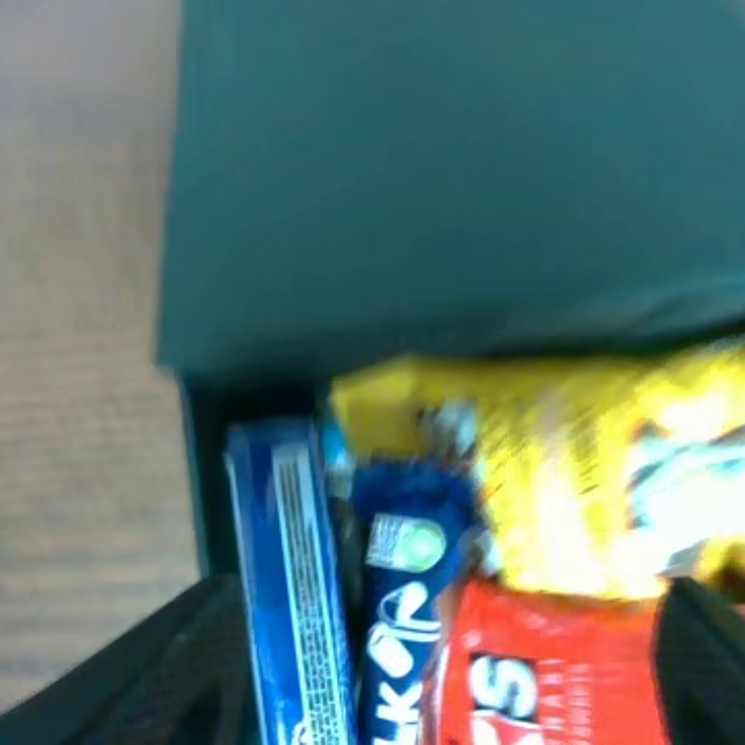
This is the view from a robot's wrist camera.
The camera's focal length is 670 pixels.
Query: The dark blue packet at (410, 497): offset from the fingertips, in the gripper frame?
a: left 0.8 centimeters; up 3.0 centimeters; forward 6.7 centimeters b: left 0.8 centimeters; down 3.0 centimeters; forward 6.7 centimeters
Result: b
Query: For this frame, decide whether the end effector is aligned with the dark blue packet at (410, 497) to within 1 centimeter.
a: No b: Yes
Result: a
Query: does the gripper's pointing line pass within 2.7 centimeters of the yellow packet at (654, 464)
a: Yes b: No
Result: b
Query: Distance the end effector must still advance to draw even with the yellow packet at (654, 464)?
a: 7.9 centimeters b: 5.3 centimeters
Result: a
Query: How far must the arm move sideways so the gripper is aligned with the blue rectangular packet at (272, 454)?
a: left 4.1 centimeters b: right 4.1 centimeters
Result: a
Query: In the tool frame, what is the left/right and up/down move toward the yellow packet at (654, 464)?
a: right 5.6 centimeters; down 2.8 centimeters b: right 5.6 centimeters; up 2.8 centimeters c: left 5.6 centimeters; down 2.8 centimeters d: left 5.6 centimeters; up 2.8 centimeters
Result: a
